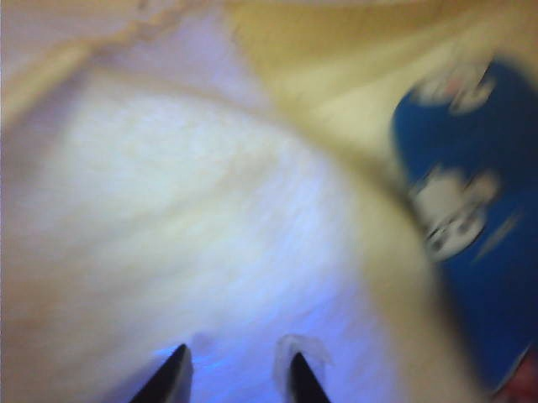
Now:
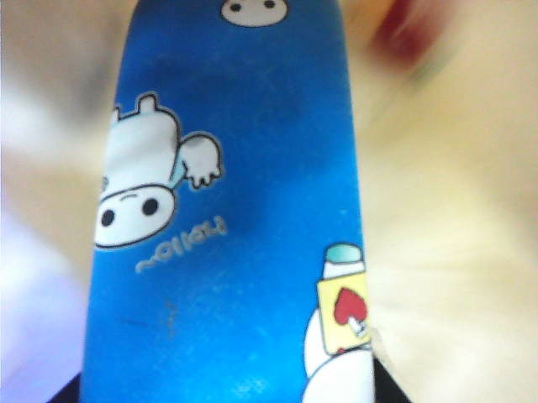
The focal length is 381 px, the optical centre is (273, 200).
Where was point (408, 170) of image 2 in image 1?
out of view
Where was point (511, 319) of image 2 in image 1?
out of view
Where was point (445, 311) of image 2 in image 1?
out of view
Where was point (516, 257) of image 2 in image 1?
out of view
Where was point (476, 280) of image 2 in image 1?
out of view
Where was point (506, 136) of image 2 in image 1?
out of view
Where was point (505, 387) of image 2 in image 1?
out of view
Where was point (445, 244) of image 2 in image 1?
out of view
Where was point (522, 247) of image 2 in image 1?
out of view
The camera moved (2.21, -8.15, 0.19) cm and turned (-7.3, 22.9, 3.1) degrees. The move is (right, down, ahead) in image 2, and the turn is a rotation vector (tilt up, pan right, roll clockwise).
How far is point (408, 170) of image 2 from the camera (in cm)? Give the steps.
In image 1: out of view, so can't triangulate
Depth by eye ~ 21.5 cm
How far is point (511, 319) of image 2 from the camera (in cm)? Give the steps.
In image 1: out of view, so can't triangulate
Depth by eye ~ 20.0 cm
